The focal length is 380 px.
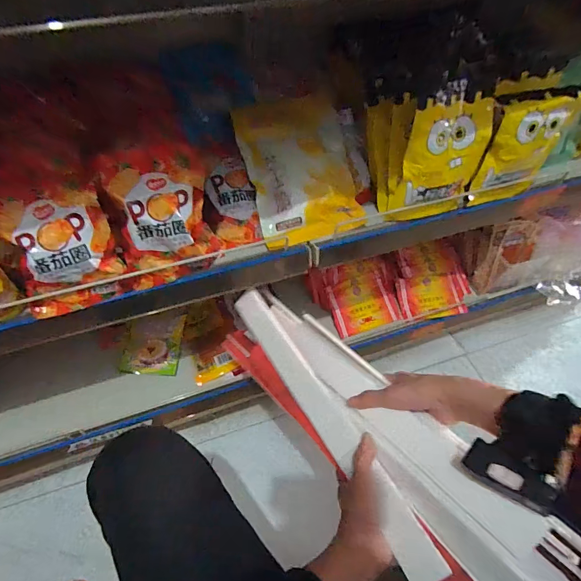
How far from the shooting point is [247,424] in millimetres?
857

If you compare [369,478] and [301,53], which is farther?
[301,53]

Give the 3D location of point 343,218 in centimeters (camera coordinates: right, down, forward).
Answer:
(7.9, -11.1, 59.2)

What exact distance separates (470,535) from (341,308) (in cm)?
55.2

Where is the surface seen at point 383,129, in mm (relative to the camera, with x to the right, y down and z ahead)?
(134, -234, 570)

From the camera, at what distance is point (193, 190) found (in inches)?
18.52

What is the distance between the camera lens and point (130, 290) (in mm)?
507

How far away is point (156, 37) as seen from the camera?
504 mm

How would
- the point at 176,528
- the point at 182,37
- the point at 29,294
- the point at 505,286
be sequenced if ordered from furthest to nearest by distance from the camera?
the point at 505,286 → the point at 182,37 → the point at 29,294 → the point at 176,528

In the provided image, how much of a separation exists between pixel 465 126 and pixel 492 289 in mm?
494

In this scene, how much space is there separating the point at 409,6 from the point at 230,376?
672 mm

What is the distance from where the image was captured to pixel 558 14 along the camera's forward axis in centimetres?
63.9

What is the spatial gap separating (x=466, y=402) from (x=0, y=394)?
82.0 centimetres

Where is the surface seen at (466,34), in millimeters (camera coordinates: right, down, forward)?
(261, -383, 601)

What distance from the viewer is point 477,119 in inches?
22.16

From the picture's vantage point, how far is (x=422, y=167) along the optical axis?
55.9 cm

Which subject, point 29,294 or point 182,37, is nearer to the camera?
point 29,294

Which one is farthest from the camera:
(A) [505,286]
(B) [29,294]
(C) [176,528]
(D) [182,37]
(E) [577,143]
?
(A) [505,286]

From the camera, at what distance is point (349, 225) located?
0.600 m

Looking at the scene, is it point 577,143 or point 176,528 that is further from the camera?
point 577,143

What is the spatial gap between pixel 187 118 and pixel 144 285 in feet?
0.855

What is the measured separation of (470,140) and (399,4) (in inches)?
8.66

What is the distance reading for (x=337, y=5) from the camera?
0.592m
